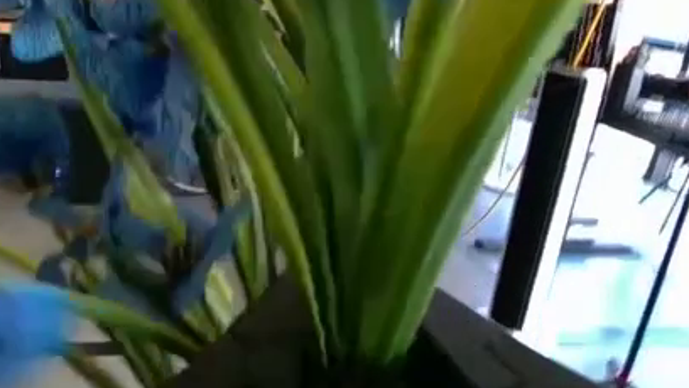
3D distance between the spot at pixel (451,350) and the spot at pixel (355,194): 2.4 cm
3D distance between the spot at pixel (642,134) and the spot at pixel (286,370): 181.3 cm
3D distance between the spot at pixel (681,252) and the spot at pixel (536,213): 136.8 cm
